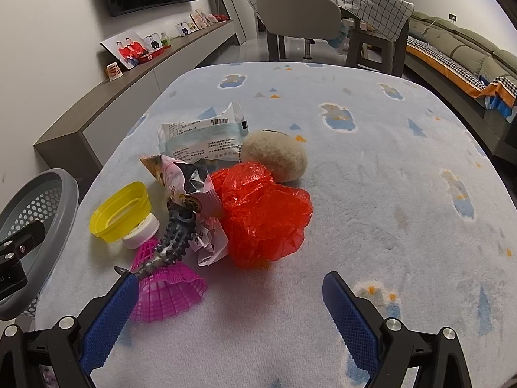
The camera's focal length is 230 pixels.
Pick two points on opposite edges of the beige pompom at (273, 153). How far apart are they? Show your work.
Physical size ≈ 6.0 cm
Endpoints: (246, 137), (304, 171)
Apparent size = √((304 - 246)² + (171 - 137)²) = 67 px
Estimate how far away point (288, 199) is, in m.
0.12
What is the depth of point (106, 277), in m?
0.19
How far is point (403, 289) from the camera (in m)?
0.14
